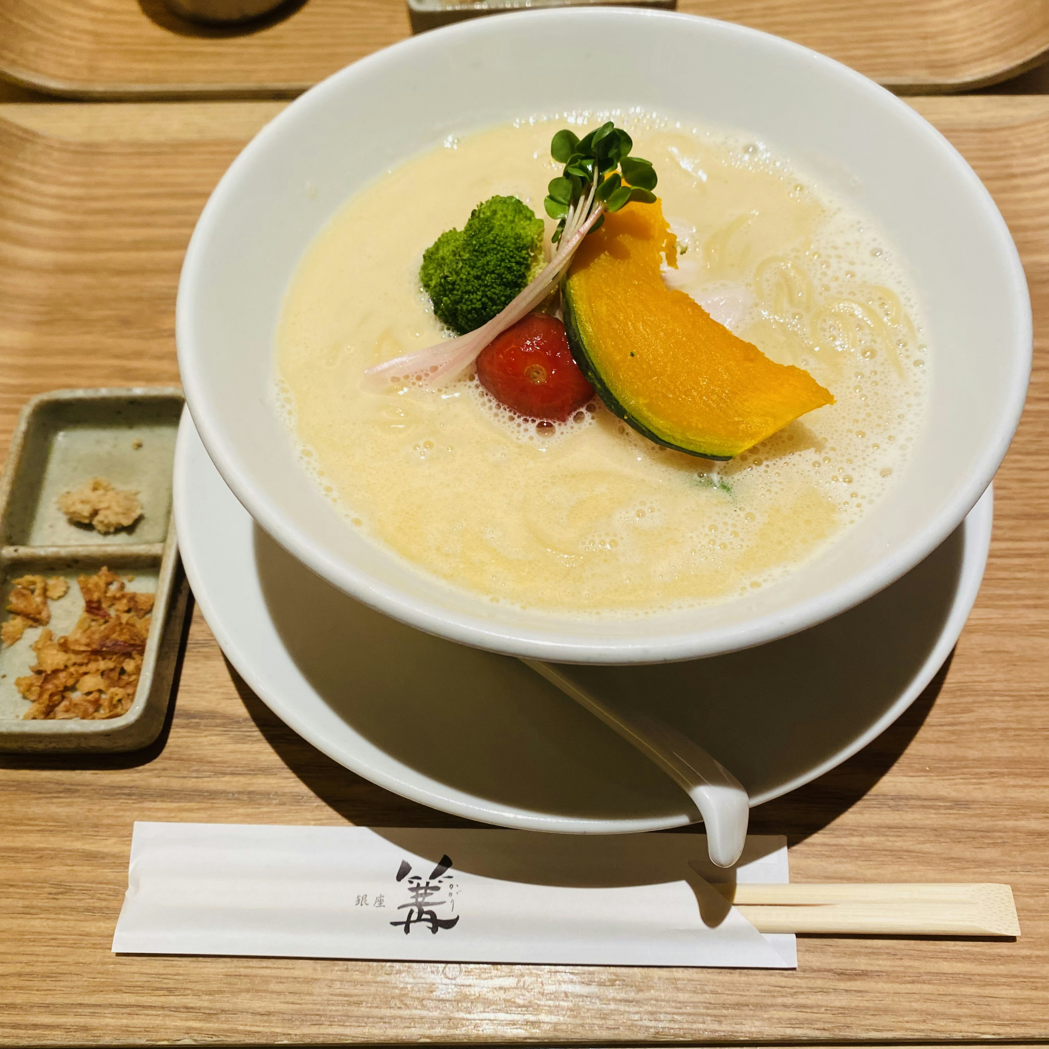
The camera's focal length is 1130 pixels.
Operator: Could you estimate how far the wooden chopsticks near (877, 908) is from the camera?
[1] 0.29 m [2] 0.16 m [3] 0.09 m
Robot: 1
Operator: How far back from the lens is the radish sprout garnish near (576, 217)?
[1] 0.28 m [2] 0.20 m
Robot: 1
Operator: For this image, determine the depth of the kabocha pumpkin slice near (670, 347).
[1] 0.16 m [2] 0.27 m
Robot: 2
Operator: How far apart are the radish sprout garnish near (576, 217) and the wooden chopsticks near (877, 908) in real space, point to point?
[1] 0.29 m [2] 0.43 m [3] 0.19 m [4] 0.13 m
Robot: 3
